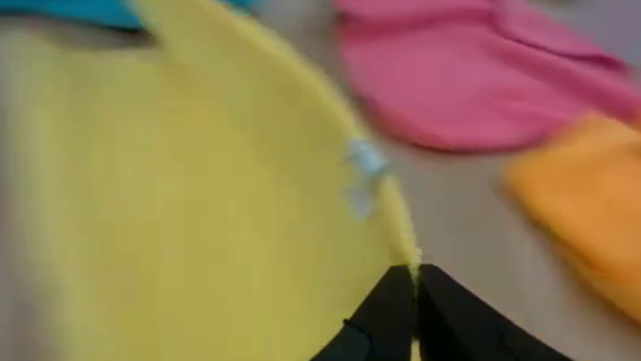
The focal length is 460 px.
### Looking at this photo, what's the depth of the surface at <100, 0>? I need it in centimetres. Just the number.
35

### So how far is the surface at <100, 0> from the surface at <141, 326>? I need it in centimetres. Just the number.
25

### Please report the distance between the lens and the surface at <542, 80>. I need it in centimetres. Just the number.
38

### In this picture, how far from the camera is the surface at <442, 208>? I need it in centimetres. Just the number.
28

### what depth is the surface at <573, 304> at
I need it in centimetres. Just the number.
25

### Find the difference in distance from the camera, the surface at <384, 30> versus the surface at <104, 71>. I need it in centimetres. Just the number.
7

